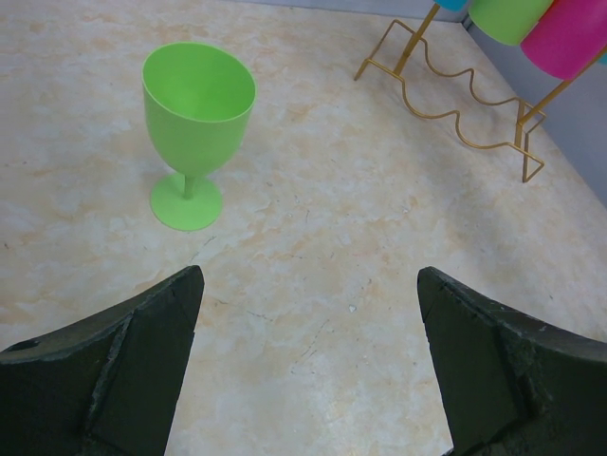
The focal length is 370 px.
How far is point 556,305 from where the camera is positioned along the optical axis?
516mm

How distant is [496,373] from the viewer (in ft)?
0.283

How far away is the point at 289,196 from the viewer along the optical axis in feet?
1.487

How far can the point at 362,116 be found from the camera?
0.574 meters

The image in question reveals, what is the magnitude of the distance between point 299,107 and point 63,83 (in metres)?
0.293

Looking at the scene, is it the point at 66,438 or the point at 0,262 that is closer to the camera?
the point at 66,438

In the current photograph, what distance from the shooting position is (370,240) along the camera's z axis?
46.2cm

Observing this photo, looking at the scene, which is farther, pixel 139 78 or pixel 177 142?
pixel 139 78

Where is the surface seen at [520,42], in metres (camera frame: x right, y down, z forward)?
(0.275, -0.241, 0.476)

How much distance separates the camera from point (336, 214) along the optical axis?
463 millimetres

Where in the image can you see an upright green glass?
[197, 114]

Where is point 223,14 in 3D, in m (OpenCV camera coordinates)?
(-0.135, -0.339, 0.584)

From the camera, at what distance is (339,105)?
569 mm

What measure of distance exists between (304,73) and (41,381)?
0.584 meters

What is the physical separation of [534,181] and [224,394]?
615 mm

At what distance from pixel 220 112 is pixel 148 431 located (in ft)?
0.931

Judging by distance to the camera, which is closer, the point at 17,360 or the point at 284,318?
the point at 17,360

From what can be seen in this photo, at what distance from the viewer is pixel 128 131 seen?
16.62 inches
